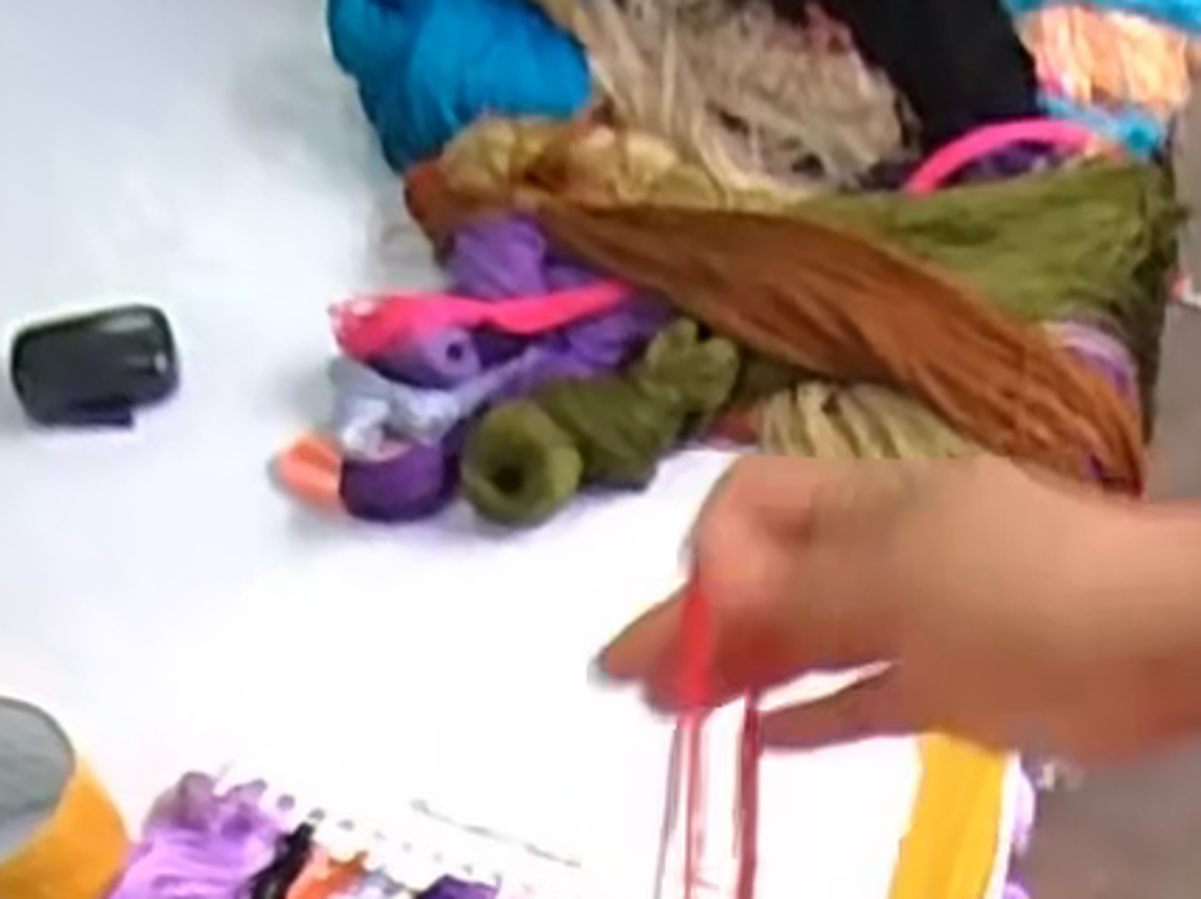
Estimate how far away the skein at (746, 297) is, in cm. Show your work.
Endpoints: (416, 167), (1145, 446)
Physical size: about 37.0 cm
Size in the image = sqrt((1145 - 416)^2 + (446 - 167)^2) = 781 px
Focal length: about 1880 px
Distance = focal length * physical size / size in the image = 1880 * 37.0 / 781 = 89.1 cm
